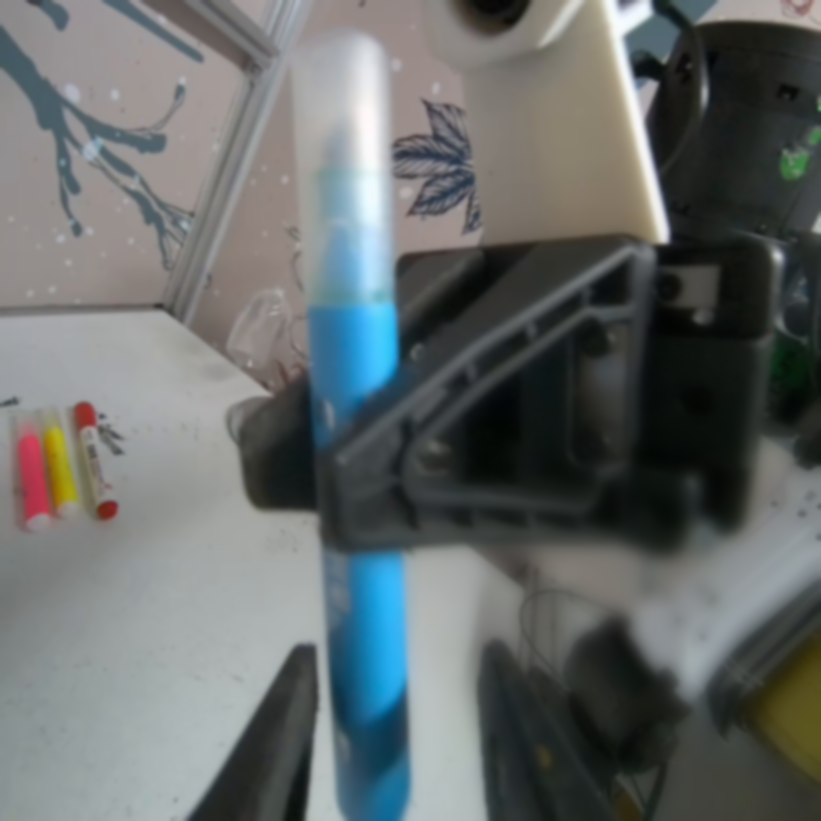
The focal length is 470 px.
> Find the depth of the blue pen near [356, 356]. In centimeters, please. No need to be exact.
Approximately 7 centimetres
